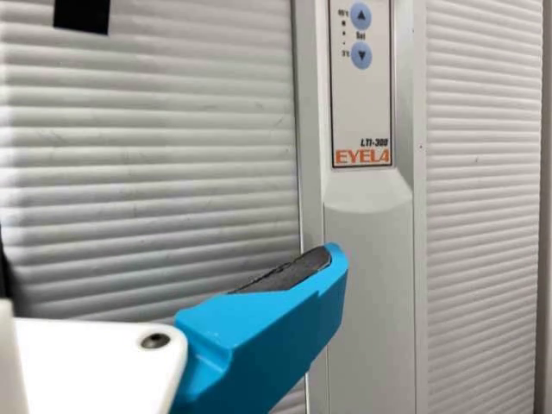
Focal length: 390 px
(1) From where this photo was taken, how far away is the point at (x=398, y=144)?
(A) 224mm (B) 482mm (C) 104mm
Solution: (A) 224mm
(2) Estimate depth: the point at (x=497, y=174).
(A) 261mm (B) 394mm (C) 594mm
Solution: (A) 261mm
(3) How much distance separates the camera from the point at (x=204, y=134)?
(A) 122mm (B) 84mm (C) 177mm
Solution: (C) 177mm
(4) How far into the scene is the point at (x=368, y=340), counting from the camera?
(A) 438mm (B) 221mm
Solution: (B) 221mm
